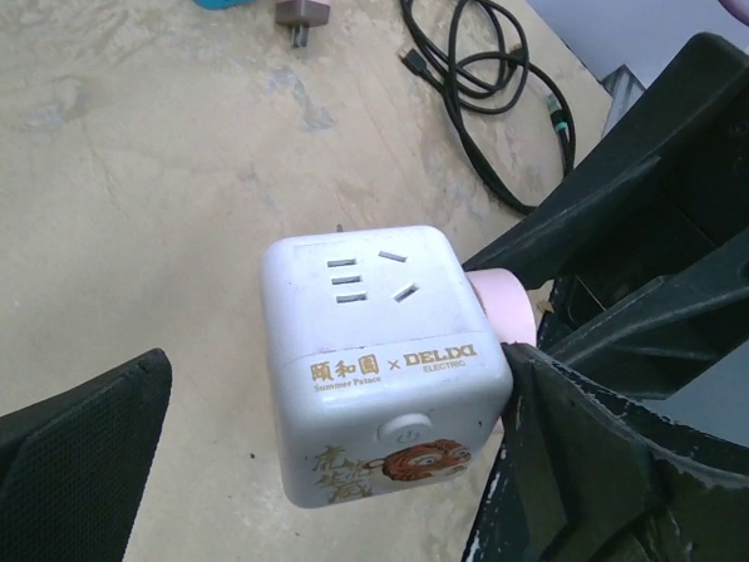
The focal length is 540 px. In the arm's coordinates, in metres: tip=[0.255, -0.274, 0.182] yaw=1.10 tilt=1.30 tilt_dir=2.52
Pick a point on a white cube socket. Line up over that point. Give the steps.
White cube socket: at (389, 370)
Where the gripper would land: (340, 353)
Gap right in the picture ≈ 0.000 m
Gap up in the picture ≈ -0.010 m
Picture right, in the arm's axes = (cos(yaw), sin(yaw)) = (cos(1.10), sin(1.10)) = (0.454, 0.891)
Picture up, in the arm's axes = (-sin(yaw), cos(yaw)) = (-0.891, 0.454)
Move = gap right · picture right + gap up · picture up = 0.000 · (0.454, 0.891) + (-0.010) · (-0.891, 0.454) = (0.009, -0.005) m
Target = tip + move = (0.255, -0.274) + (0.009, -0.005) = (0.264, -0.279) m
Distance to move = √(0.009² + (-0.005)²) = 0.010 m
Lined up before moving (within 0.02 m)? 0.010 < 0.02, so yes
